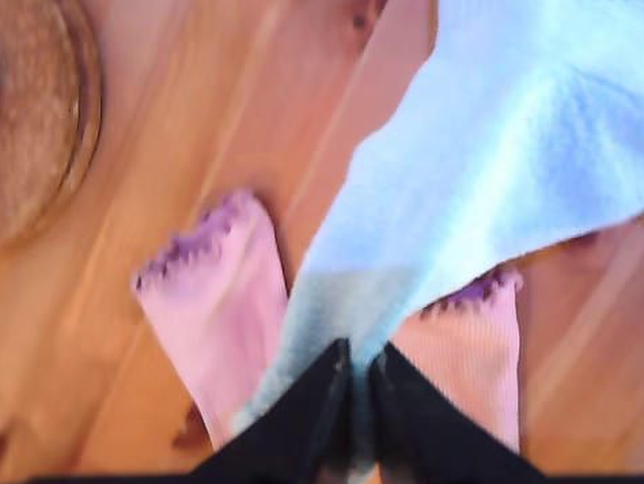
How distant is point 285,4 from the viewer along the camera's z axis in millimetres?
290

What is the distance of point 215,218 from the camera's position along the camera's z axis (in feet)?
0.969

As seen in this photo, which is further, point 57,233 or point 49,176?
point 57,233

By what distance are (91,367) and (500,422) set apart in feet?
0.743

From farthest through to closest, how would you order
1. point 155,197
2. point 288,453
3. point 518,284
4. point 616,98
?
point 155,197, point 518,284, point 616,98, point 288,453

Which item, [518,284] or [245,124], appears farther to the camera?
[245,124]

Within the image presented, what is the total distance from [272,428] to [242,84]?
23.7cm

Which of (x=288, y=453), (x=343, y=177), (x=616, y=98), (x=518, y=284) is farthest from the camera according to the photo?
(x=343, y=177)

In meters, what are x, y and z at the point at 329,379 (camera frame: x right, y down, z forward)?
(0.001, 0.024, 0.110)

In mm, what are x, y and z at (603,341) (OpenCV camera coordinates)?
(118, 42, 256)

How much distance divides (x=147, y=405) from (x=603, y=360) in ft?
0.771

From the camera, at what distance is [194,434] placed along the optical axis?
0.336m

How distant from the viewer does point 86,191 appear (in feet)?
1.129

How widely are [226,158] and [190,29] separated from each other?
67mm

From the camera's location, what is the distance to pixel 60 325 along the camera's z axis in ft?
1.184

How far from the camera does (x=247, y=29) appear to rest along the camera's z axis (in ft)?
0.980

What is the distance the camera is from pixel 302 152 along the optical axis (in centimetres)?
29.5

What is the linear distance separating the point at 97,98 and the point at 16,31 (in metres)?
0.048

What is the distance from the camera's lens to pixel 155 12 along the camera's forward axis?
316mm

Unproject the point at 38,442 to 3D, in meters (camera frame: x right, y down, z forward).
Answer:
(-0.168, 0.119, 0.377)

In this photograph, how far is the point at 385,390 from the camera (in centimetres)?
10.7

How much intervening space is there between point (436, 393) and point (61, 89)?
0.898ft

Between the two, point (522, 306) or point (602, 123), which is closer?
point (602, 123)
